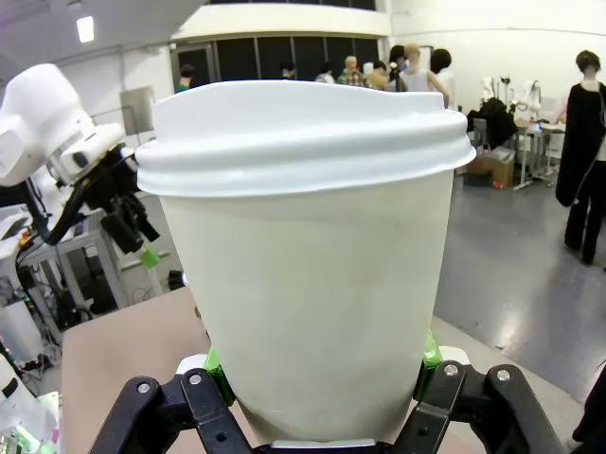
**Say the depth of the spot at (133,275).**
9.7 ft, roughly.

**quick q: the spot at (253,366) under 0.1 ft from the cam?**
No

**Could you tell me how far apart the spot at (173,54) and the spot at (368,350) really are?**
Approximately 22.1 ft.

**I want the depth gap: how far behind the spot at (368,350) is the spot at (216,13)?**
16.8 ft behind.

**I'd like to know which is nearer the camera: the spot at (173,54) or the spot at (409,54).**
I'd say the spot at (409,54).

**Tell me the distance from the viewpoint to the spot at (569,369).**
About 4.4 ft.

